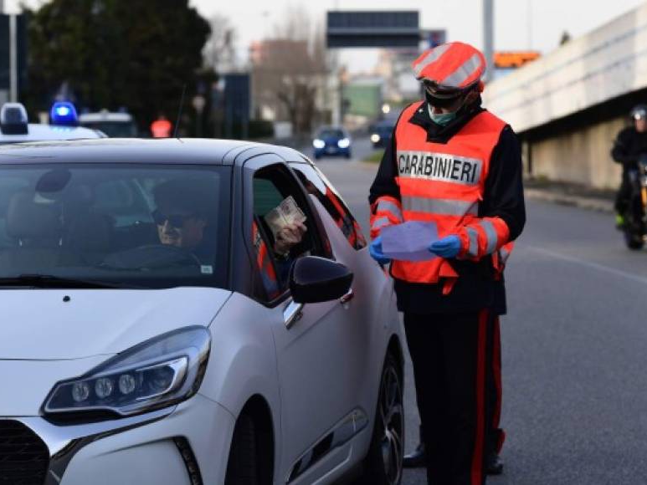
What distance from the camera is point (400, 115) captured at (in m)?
6.23

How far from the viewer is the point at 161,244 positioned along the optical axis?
5.44 meters

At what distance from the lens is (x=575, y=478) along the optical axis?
7170mm

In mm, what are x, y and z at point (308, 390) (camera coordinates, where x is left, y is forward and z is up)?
(48, 5371, -472)

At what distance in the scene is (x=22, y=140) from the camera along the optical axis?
10.7 meters

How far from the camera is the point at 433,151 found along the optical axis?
20.0 ft

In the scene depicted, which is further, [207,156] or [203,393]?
[207,156]

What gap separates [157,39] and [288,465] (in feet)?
229

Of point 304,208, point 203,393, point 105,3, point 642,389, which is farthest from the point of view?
point 105,3

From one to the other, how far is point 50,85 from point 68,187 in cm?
4997

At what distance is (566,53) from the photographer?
3660 centimetres

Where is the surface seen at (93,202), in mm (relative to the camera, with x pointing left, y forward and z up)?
(770, 5633, 133)

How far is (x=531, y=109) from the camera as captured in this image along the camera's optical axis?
133 ft

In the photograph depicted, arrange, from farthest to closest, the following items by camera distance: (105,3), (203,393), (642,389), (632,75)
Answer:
(105,3), (632,75), (642,389), (203,393)

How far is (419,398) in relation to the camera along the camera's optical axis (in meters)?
6.24

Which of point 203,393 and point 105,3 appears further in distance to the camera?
point 105,3

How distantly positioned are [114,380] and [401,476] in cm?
271

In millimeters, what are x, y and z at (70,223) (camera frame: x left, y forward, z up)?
(837, 5579, 62)

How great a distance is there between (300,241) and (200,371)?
5.43 ft

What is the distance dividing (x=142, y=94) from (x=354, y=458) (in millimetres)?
66792

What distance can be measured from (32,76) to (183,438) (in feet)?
168

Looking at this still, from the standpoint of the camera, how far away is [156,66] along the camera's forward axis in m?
72.9
